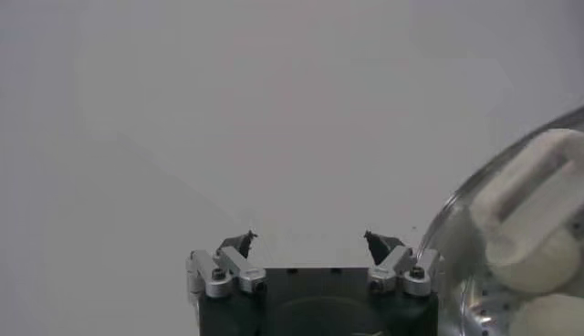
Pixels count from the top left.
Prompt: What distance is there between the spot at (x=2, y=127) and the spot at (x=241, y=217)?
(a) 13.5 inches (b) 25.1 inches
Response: (a) 13.5 inches

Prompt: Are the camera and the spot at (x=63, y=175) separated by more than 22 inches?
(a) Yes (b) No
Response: (b) No

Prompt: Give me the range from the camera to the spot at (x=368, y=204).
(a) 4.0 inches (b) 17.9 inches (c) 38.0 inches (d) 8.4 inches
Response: (b) 17.9 inches

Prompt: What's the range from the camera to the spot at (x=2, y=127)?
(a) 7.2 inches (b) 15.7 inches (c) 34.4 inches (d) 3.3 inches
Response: (b) 15.7 inches

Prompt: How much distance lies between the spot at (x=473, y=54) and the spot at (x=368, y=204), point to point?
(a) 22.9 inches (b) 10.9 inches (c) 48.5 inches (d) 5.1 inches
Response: (b) 10.9 inches

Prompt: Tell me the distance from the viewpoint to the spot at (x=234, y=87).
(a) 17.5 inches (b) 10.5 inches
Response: (a) 17.5 inches

